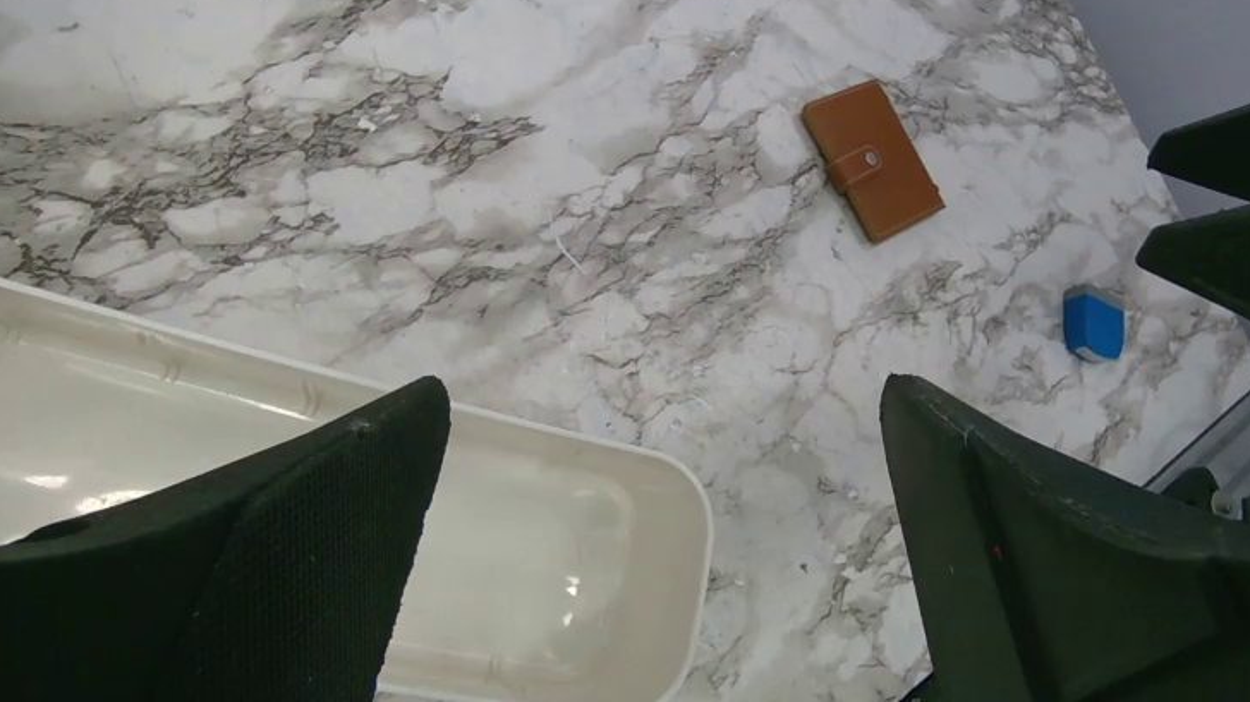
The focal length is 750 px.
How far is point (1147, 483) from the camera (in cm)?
55.6
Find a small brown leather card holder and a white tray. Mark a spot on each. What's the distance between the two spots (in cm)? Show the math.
Small brown leather card holder: at (873, 162), depth ~ 50.0 cm
White tray: at (119, 402), depth ~ 30.0 cm
Gap across the image ~ 37.7 cm
Depth gap = 50.0 - 30.0 = 20.0 cm
Distance = sqrt(gap across the image**2 + depth gap**2) = sqrt(37.7**2 + 20.0**2) = 42.7 cm
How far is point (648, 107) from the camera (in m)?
0.456
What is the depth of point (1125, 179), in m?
0.656
